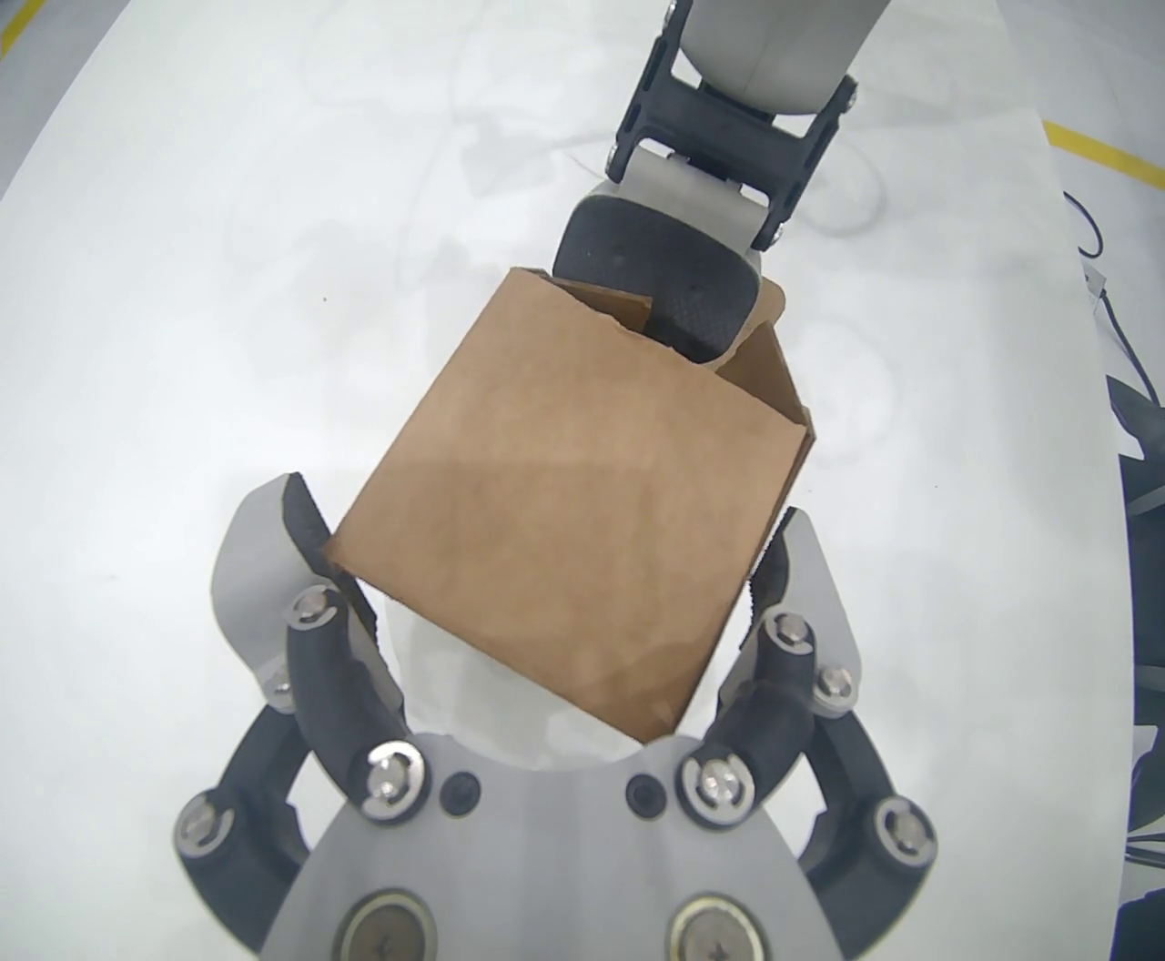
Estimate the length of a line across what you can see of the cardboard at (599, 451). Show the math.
Physical size ≈ 8.2 cm
Edge pixels: (447, 364), (762, 545)
Apparent size = sqrt((762 - 447)^2 + (545 - 364)^2) = 363 px
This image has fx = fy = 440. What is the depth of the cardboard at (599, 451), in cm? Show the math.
Depth = focal length * physical size / apparent size = 440 * 8.2 / 363 = 9.9 cm
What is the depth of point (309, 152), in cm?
19.9
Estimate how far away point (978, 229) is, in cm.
22.4
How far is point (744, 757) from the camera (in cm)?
6.2
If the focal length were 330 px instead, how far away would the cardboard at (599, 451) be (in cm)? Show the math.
Depth = focal length * physical size / apparent size = 330 * 8.2 / 363 = 7.5 cm
